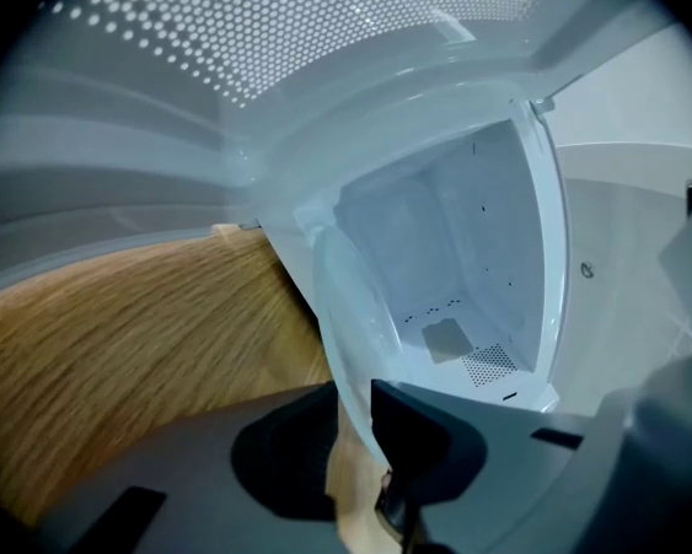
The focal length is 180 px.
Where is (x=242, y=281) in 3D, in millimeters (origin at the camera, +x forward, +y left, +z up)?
(122, 73, -3)

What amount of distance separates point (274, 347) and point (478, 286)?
35.0cm

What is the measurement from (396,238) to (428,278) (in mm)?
110

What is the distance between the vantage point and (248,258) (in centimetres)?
13.6

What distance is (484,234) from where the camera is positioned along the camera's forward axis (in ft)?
0.747

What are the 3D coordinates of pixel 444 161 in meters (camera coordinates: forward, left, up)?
(0.218, -0.134, 0.162)

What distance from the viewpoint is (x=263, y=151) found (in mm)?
69

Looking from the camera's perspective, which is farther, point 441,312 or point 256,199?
point 441,312

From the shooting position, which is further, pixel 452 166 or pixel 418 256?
pixel 418 256

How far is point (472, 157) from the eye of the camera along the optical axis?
157 millimetres

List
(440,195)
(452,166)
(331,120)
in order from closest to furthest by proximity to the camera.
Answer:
(331,120) < (452,166) < (440,195)

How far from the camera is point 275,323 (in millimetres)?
135

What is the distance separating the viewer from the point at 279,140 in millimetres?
68

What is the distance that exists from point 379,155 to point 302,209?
64mm

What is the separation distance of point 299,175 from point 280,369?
0.125m

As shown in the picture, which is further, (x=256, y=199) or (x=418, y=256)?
(x=418, y=256)

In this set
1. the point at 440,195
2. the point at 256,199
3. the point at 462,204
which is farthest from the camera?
the point at 440,195

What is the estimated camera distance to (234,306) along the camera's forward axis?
4.21 inches

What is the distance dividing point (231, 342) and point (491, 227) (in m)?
0.302

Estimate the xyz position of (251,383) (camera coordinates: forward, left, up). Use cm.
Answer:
(9.2, 5.6, -6.2)

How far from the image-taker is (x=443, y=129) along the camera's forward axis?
9.2cm

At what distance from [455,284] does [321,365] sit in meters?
0.338

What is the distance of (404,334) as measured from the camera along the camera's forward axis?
1.157ft
